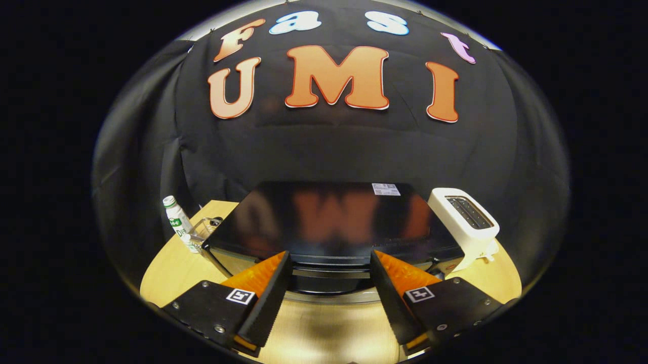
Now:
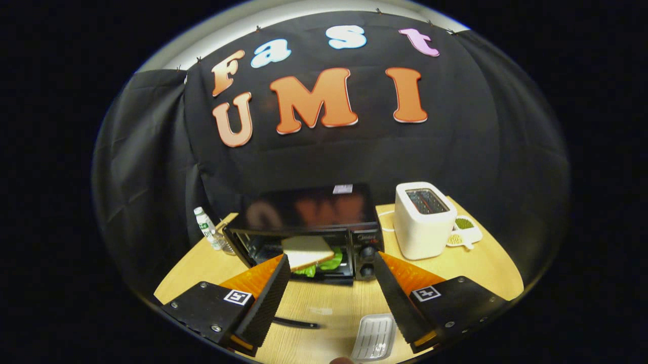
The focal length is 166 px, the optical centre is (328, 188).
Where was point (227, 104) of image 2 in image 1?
[227, 69]
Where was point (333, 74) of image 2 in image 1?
[369, 52]
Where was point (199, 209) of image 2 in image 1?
[170, 199]
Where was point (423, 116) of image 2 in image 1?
[454, 117]
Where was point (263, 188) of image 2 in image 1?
[254, 173]
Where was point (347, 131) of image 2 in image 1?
[371, 117]
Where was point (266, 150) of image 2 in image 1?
[266, 126]
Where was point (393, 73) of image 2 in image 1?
[432, 67]
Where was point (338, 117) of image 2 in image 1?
[367, 98]
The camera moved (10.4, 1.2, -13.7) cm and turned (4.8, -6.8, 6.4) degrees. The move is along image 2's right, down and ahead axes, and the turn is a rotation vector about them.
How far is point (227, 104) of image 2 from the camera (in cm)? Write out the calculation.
In image 1: (227, 69)
Lens distortion: too large to triangulate
Depth ~ 65.3 cm
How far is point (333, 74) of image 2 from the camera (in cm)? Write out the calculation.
In image 1: (369, 52)
Lens distortion: too large to triangulate
Depth ~ 52.9 cm
